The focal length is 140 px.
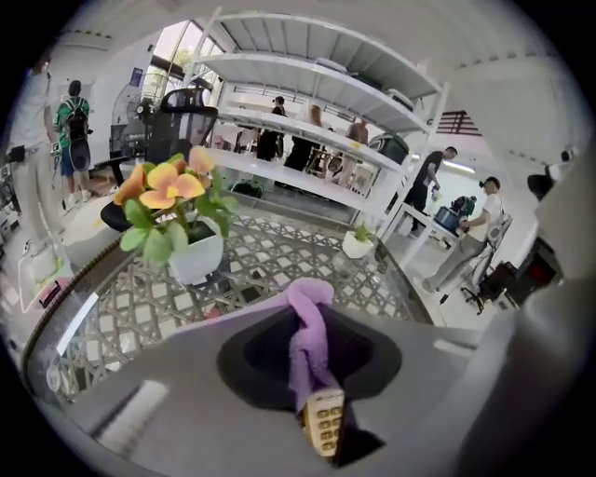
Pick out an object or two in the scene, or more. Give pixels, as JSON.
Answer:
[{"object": "cloth", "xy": [307, 340]}, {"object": "calculator", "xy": [323, 420]}]

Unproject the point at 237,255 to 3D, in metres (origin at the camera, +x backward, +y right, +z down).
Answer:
(-0.237, -0.113, 0.034)

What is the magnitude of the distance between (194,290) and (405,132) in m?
1.792

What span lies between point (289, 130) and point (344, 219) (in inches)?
47.99

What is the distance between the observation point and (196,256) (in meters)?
0.133

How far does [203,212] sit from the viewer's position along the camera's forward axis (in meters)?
0.116

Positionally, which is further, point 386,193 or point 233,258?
point 386,193

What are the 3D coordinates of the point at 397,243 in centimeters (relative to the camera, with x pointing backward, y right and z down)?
(-221.8, 173.9, 12.4)

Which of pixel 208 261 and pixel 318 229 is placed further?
pixel 318 229

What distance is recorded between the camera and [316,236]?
1.229ft

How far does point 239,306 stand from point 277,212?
30.0 cm

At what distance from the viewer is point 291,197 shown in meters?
1.698

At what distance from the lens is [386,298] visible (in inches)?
9.74

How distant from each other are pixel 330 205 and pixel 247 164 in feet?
3.809

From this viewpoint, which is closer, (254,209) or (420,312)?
(420,312)

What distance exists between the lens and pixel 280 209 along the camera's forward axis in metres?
0.432

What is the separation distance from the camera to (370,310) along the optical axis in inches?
8.47

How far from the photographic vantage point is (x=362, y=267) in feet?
1.033
